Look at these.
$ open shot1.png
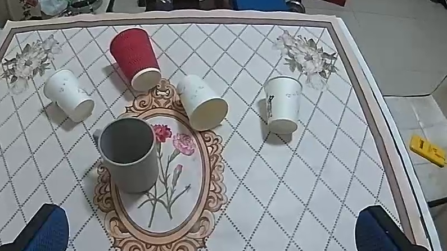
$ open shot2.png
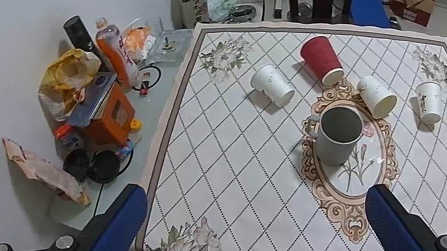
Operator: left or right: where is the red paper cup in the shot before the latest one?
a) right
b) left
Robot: b
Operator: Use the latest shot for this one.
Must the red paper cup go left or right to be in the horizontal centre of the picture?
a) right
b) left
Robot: b
